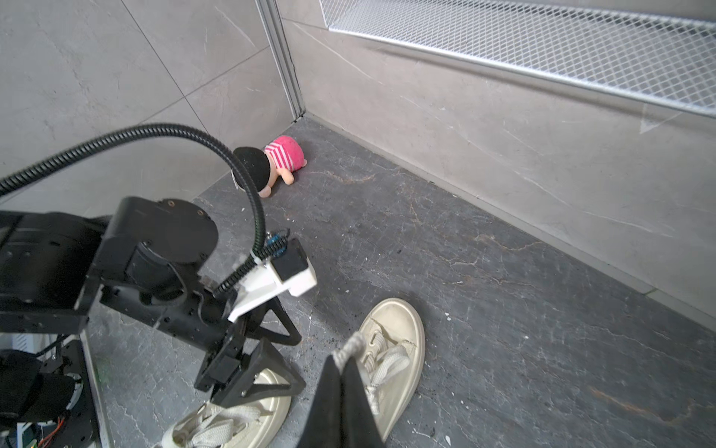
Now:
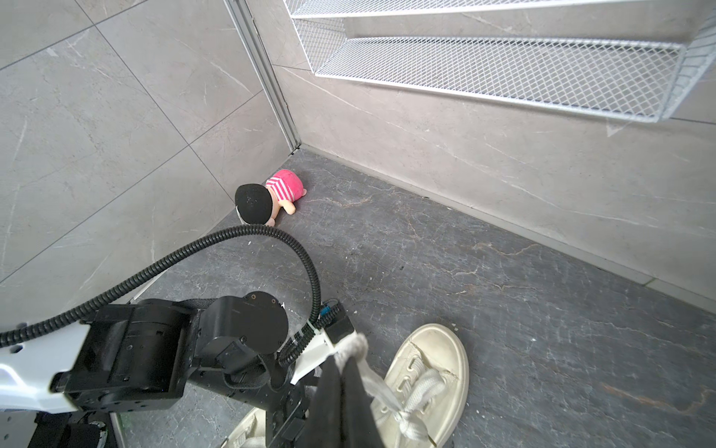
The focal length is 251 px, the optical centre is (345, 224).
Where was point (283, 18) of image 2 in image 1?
out of view
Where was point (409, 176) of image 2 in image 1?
[416, 157]
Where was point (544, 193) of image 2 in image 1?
[557, 189]
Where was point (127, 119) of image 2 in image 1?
[117, 58]
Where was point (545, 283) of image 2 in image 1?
[545, 282]
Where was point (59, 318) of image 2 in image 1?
moved
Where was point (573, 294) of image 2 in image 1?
[572, 296]
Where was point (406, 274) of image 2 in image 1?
[403, 258]
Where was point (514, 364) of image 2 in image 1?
[504, 359]
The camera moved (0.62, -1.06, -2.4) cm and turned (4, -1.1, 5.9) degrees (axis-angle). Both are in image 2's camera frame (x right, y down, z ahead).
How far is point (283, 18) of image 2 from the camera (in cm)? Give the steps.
Same point in image 1: out of view, so can't triangulate
Estimated depth ≈ 54.5 cm
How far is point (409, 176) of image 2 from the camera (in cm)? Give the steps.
Same point in image 1: (416, 157)
Lens distortion: small
With the camera's turn undone = (416, 157) rotated by (-4, 1.1, -5.9) degrees = (414, 168)
Shift in y = 168 - 176 = -8 px, too small to triangulate
Estimated depth ≈ 60.3 cm
